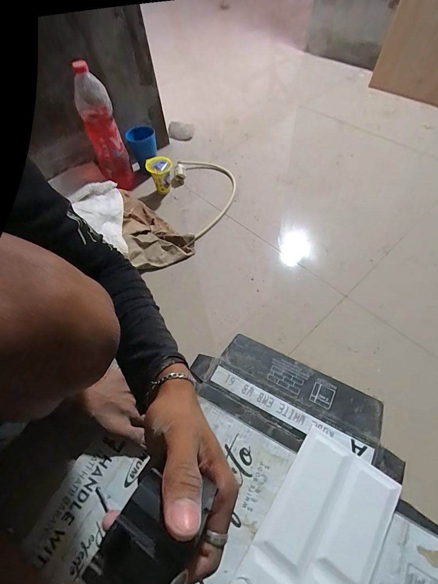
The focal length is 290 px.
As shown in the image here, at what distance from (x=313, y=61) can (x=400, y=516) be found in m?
1.56

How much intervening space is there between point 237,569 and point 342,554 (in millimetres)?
148

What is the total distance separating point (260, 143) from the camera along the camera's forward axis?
0.96m

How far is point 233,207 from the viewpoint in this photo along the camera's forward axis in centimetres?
82.3

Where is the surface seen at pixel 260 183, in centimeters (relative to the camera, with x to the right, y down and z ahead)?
(12.6, -33.2, 88.6)

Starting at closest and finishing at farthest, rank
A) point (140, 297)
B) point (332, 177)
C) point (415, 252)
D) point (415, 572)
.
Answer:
point (140, 297), point (415, 572), point (415, 252), point (332, 177)

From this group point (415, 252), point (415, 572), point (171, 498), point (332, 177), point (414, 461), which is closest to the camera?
point (171, 498)

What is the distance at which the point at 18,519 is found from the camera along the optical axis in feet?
1.47

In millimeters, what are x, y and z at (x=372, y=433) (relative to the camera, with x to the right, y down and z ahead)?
(261, 240, 493)

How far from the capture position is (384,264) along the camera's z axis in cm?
69.1

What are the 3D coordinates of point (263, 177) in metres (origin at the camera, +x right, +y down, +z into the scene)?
(0.139, -0.355, 0.896)

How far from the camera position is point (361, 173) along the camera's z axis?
0.88 meters

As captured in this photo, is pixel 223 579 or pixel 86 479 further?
pixel 86 479

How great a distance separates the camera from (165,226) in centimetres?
77.5

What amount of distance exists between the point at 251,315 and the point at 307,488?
322mm

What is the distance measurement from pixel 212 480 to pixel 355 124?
114.4 cm

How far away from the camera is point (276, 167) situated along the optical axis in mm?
916

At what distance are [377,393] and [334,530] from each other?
0.23 meters

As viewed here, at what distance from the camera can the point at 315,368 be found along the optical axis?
0.56m

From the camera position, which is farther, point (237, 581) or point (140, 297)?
point (237, 581)

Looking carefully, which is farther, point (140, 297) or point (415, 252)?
point (415, 252)

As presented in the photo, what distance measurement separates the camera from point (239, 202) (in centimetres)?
83.7

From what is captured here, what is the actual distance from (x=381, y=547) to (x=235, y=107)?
131.6 cm
